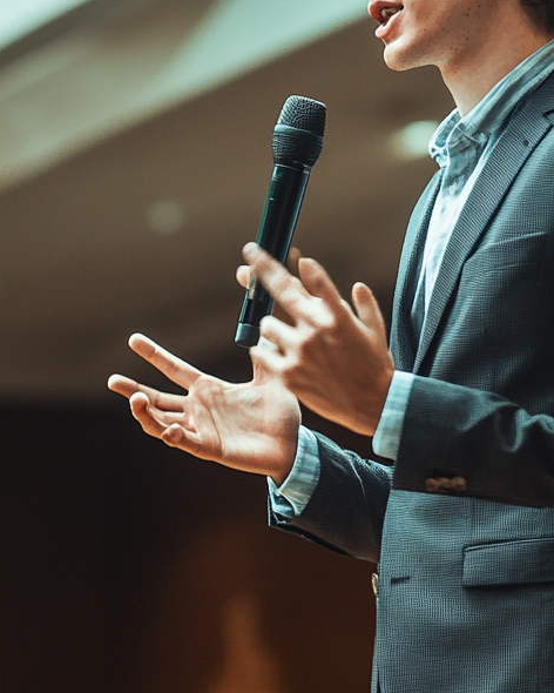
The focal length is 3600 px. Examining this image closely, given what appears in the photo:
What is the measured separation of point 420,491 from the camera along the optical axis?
2395 mm

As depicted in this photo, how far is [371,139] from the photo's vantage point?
10149 millimetres

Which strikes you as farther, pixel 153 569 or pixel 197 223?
pixel 153 569

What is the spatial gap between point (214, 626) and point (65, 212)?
104 inches

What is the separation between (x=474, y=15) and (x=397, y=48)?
0.06 metres

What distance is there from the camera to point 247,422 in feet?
8.63

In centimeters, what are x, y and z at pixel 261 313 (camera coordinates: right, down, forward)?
(-1, -3, 273)

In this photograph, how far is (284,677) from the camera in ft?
42.0

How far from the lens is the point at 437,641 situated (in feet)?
8.23

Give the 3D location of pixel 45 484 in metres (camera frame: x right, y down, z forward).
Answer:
(-0.94, 0.56, 14.62)

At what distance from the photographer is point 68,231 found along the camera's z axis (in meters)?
11.7

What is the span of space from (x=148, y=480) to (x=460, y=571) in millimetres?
11890

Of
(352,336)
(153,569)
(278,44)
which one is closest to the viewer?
(352,336)

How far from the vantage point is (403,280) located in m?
2.85

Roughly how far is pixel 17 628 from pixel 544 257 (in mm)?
12055

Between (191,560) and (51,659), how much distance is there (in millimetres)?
1045

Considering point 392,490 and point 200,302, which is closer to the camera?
point 392,490

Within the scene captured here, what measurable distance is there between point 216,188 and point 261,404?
27.1 ft

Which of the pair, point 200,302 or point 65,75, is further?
point 200,302

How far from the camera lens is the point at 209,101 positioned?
9.49m

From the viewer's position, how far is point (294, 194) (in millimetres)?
2767

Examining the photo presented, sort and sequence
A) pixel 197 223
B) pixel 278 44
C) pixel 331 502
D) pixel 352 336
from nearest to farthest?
pixel 352 336
pixel 331 502
pixel 278 44
pixel 197 223

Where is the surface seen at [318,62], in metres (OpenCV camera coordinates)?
(0.10, -0.70, 8.97)
